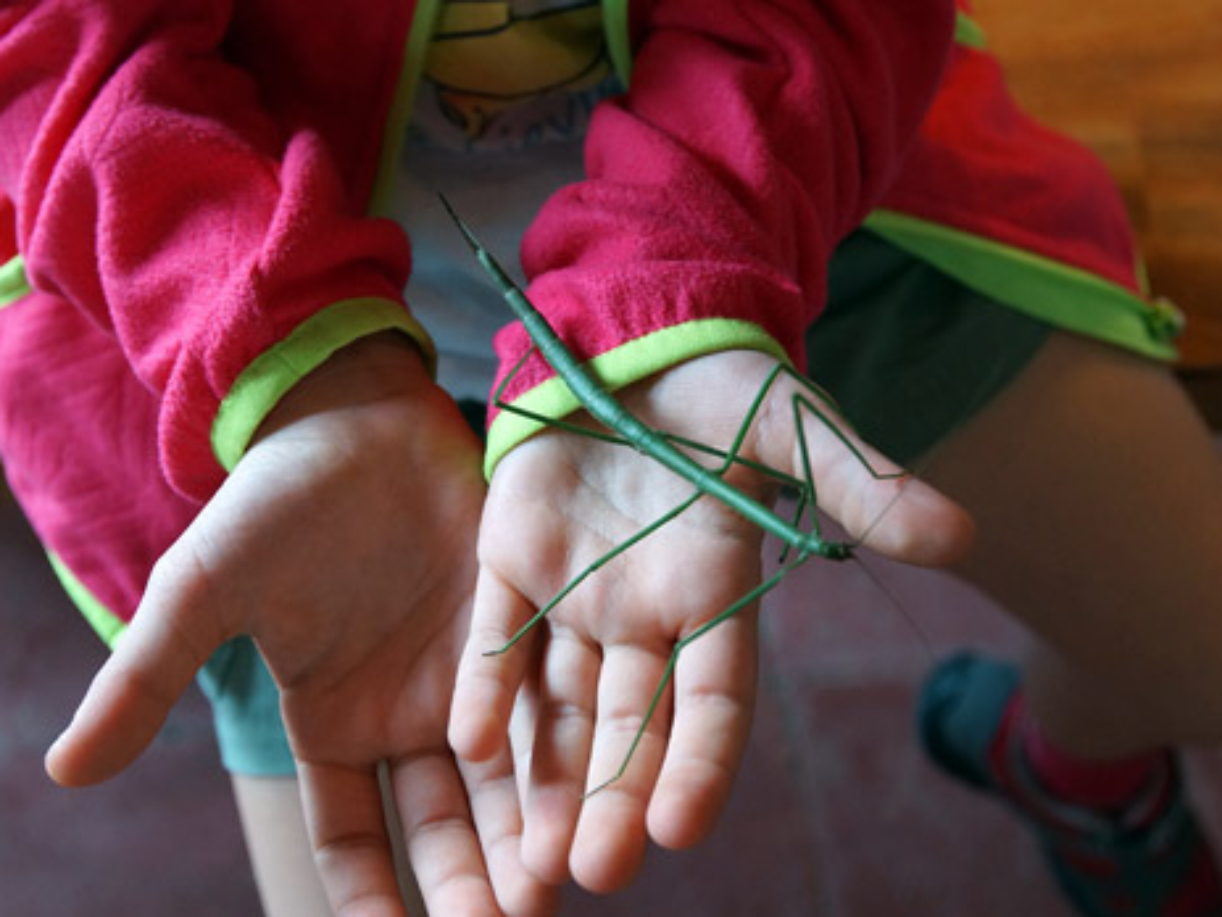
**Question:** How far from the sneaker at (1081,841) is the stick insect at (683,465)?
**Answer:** about 0.323 m

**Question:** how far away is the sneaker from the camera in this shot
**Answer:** about 0.758 m

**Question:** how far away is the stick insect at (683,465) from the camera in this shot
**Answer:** about 0.495 m

